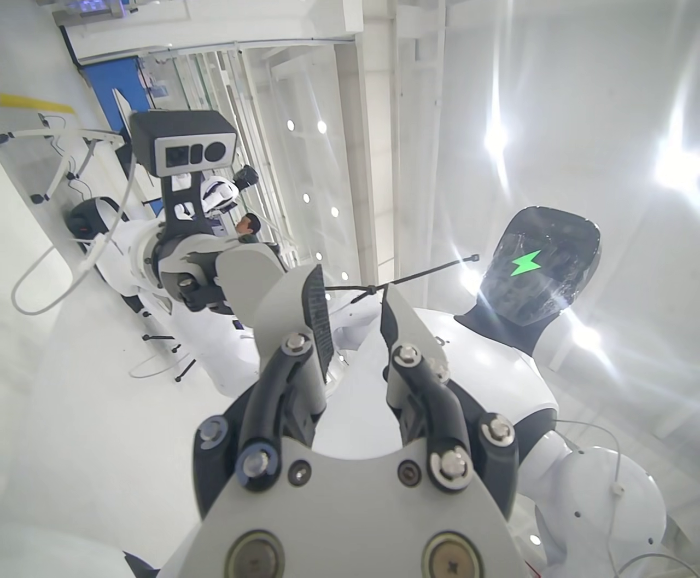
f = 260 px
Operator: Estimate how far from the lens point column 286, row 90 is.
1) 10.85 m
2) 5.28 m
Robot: 2
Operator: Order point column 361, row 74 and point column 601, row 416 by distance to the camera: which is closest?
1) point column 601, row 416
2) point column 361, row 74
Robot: 1
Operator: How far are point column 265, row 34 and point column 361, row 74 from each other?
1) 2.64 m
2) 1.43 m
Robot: 2
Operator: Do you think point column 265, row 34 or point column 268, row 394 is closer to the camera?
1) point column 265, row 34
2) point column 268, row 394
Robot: 2
